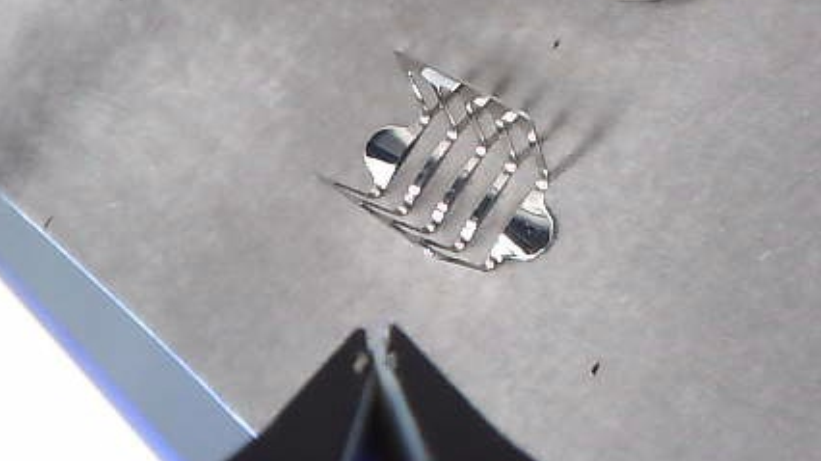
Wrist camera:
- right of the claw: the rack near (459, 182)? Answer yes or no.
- yes
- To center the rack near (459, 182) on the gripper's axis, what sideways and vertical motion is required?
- You'd move 0.042 m to the right and 0.089 m down.
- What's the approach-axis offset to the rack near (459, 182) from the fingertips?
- 0.310 m in the pointing direction.
